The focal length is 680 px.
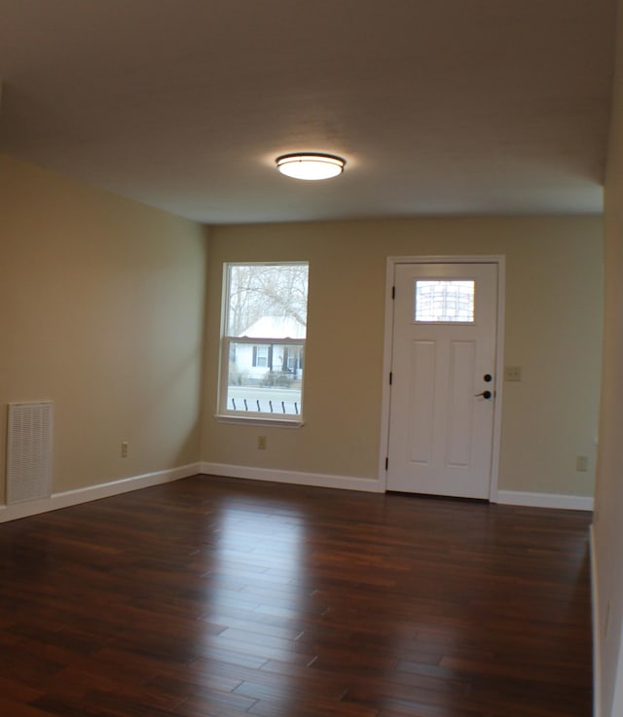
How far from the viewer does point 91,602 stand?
3027 mm

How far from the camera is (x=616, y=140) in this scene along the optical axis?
2691 millimetres

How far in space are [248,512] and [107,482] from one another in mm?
1181

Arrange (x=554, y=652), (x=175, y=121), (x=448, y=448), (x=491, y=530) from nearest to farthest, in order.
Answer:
(x=554, y=652), (x=175, y=121), (x=491, y=530), (x=448, y=448)

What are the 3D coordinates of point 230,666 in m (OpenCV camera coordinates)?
(-0.30, 1.13, 2.46)

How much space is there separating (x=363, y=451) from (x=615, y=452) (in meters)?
3.76

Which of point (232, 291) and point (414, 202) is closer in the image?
point (414, 202)

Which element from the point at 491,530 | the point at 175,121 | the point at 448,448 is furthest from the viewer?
the point at 448,448

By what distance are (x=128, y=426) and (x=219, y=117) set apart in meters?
2.89

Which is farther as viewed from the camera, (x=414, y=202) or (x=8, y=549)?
(x=414, y=202)

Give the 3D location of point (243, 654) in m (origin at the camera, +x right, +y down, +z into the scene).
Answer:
(-0.26, 1.13, 2.57)

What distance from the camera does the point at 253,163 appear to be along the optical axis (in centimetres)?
420

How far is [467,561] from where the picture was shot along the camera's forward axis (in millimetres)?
3896

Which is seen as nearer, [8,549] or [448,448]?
[8,549]

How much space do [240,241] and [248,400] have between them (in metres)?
1.48

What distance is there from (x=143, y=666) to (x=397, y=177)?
324cm

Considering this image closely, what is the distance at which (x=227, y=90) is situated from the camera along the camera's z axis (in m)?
3.01

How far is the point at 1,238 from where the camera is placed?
13.8ft

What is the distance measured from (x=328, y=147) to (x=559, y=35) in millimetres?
1620

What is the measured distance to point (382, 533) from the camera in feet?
14.6

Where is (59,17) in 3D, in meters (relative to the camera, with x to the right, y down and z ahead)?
(-0.90, -1.22, 2.41)

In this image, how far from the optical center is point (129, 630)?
8.99 feet

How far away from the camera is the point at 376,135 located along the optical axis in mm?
3574
